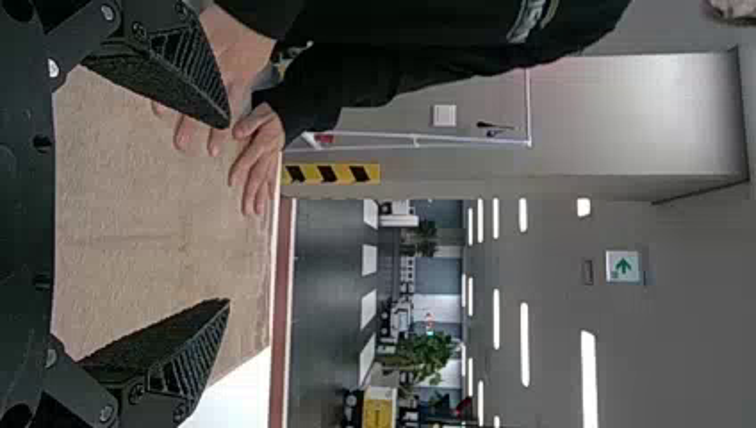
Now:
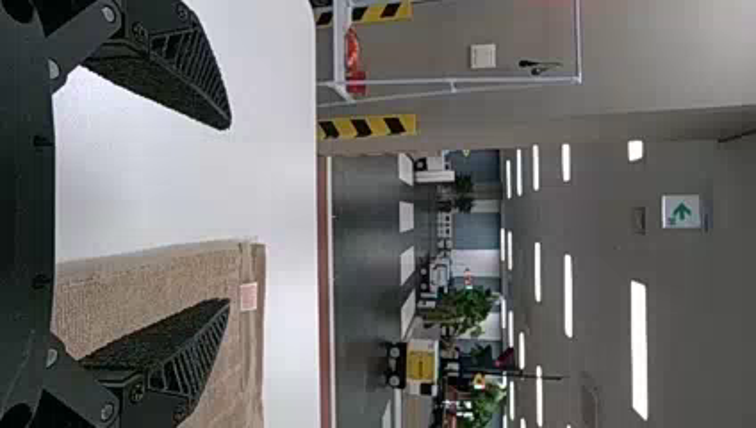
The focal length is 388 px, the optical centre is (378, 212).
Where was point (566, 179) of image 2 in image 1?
[522, 229]
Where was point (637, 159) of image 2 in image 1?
[585, 215]
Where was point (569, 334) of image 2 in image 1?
[526, 383]
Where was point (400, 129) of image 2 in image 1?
[364, 177]
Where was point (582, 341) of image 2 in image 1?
[537, 391]
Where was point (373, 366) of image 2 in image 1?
[328, 416]
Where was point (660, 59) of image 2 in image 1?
[599, 130]
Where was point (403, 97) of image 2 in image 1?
[369, 148]
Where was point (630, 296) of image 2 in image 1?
[580, 347]
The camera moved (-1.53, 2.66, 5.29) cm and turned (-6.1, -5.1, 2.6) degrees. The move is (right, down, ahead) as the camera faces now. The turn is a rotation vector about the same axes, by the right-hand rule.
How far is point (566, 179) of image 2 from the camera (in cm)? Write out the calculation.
Same point in image 1: (522, 229)
Lens distortion: small
Without the rotation = (522, 229) rotated by (6.1, 5.1, -2.6) degrees = (563, 180)
Shift in x = 563 − 566 = -3 px, too small to triangulate
Depth ≈ 611.2 cm
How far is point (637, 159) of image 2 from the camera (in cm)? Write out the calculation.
Same point in image 1: (585, 215)
Lens distortion: small
Without the rotation = (585, 215) rotated by (6.1, 5.1, -2.6) degrees = (632, 162)
Shift in x = 632 − 637 = -5 px, too small to triangulate
Depth ≈ 359.6 cm
